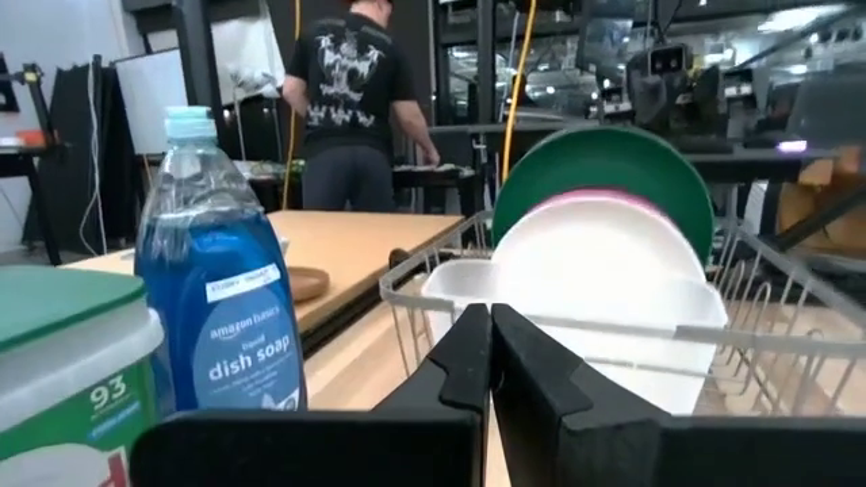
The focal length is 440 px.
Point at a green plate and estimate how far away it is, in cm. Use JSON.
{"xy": [612, 157], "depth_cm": 50.6}
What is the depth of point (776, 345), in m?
0.245
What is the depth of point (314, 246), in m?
1.086
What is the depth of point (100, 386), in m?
0.177
